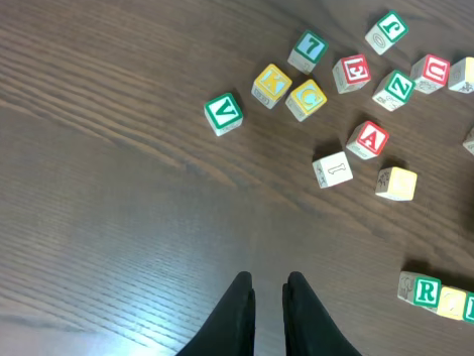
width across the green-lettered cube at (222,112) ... 0.03 m
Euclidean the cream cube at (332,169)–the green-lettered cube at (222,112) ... 0.13 m
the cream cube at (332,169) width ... 0.03 m
